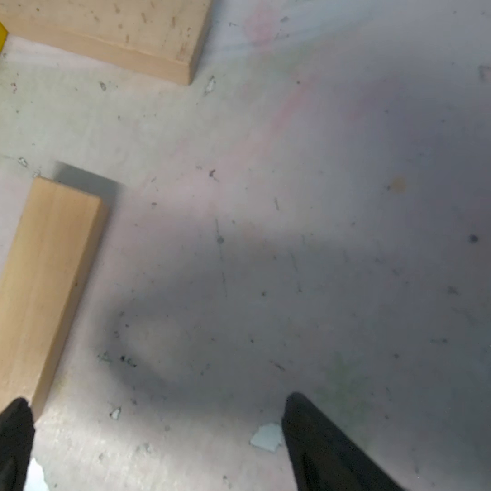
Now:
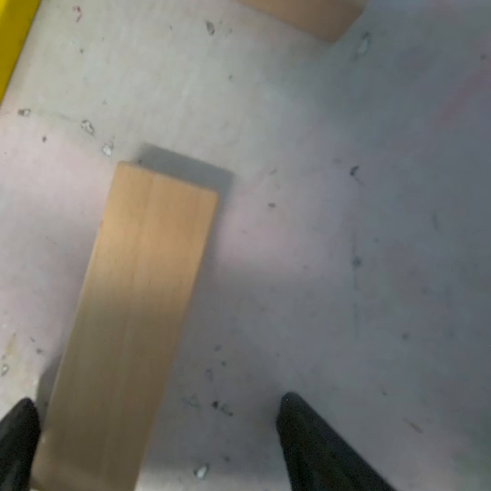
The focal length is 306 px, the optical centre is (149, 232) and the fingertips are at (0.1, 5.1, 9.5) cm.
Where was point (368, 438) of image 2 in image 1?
[244, 378]
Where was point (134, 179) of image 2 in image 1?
[43, 188]
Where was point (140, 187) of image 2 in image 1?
[47, 194]
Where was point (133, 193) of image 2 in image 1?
[42, 198]
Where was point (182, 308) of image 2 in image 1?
[72, 277]
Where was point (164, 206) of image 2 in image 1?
[62, 206]
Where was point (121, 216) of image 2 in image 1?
[33, 215]
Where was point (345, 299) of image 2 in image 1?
[214, 269]
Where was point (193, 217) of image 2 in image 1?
[82, 213]
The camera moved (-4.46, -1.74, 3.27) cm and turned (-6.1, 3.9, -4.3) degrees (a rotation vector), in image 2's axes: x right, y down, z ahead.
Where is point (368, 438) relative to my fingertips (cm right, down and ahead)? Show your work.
Same point in image 1: (244, 378)
Lens distortion: small
Without the rotation = (244, 378) rotated by (6.1, -3.9, 4.3) degrees = (209, 343)
Parallax in x = 209 - 368 = -159 px
Pixels from centre = 209 - 149 = 60 px
Depth = (focal length * move right - pixels from centre * move ahead) / parallax = (306 * (-4.46) - 60 * 3.27) / (-159) = (-1364.76 - 196.2) / (-159) = -1560.96 / (-159) = 9.8 cm
Right of the camera ~ 7.1 cm
Down from the camera ~ 6.2 cm
From the fingertips = (right, down, depth) - fingertips = (7.1, 6.2, 9.8) - (0.1, 5.1, 9.5) = (7.0, 1.1, 0.3) cm
Between the fingers? no
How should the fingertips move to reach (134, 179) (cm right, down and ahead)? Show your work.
Same point in image 1: (43, 188)
Lens distortion: small
Without the rotation = (43, 188) rotated by (6.1, -3.9, 4.3) degrees = (21, 143)
Parallax in x = 21 - 134 = -113 px
Pixels from centre = 21 - 149 = -128 px
Depth = (focal length * move right - pixels from centre * move ahead) / parallax = (306 * (-4.46) - (-128) * 3.27) / (-113) = (-1364.76 - (-418.56)) / (-113) = -946.2 / (-113) = 8.4 cm
Right of the camera = (x - centre x) * depth / focal length = (134 - 149) * 8.4 / 306 = -0.4 cm
Down from the camera = (y - centre y) * depth / focal length = (179 - 232) * 8.4 / 306 = -1.5 cm
From the fingertips = (right, down, depth) - fingertips = (-0.4, -1.5, 8.4) - (0.1, 5.1, 9.5) = (-0.5, -6.6, -1.1) cm
Between the fingers? no
